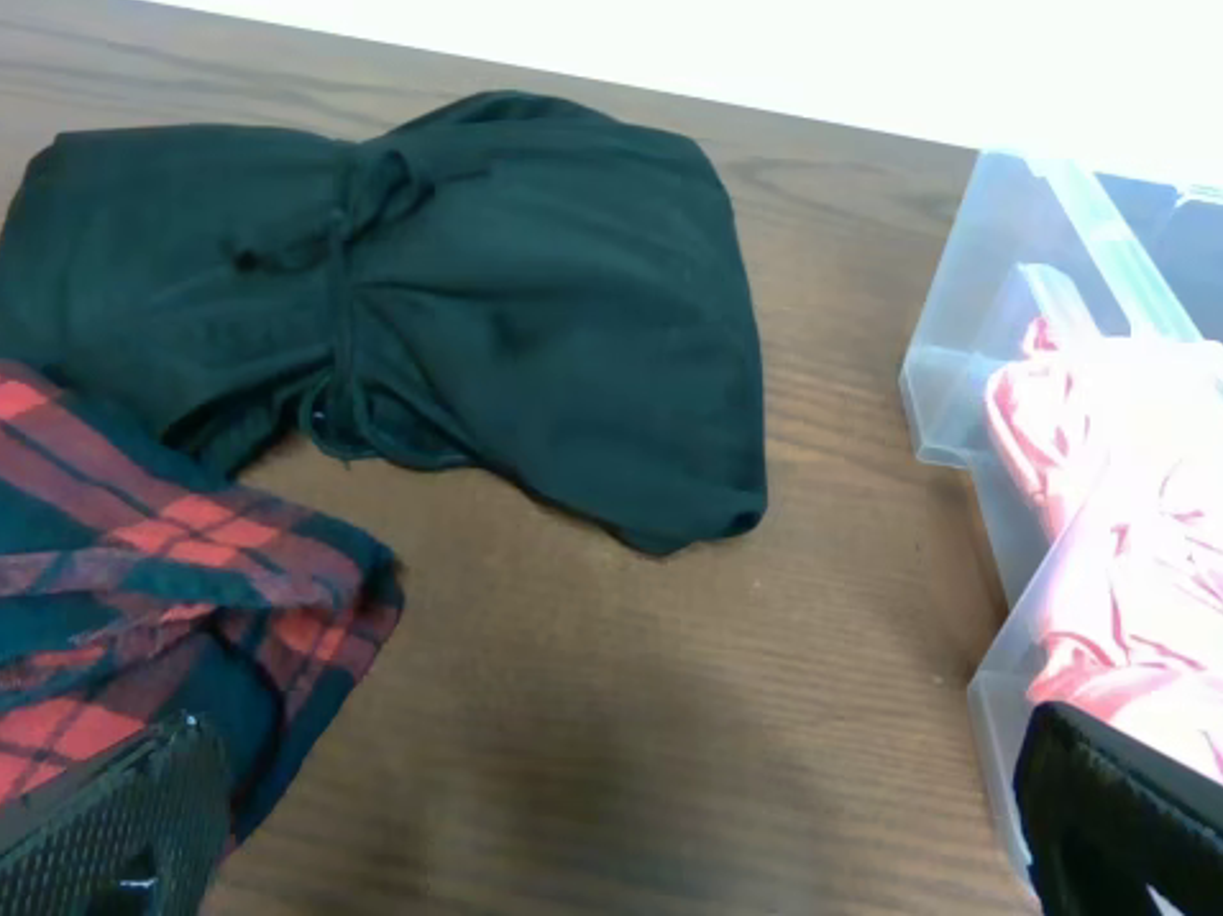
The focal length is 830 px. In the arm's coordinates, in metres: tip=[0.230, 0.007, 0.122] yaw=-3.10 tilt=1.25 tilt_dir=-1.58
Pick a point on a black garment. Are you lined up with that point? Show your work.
Black garment: at (454, 287)
Where the gripper would land if lowered straight down: below the picture
Offset right in the picture ~ -0.040 m
Offset up in the picture ~ 0.198 m
Picture right, in the arm's axes = (cos(yaw), sin(yaw)) = (cos(-3.10), sin(-3.10)) = (-0.999, -0.042)
Picture up, in the arm's axes = (-sin(yaw), cos(yaw)) = (0.042, -0.999)
Move = offset right * picture right + offset up * picture up = -0.040 * (-0.999, -0.042) + 0.198 * (0.042, -0.999) = (0.048, -0.196) m
New position = tip + move = (0.230, 0.007) + (0.048, -0.196) = (0.278, -0.189) m
Length of the move = sqrt(0.048**2 + (-0.196)**2) = 0.202 m
Lined up (within 0.02 m)? 0.202 >= 0.02, so no
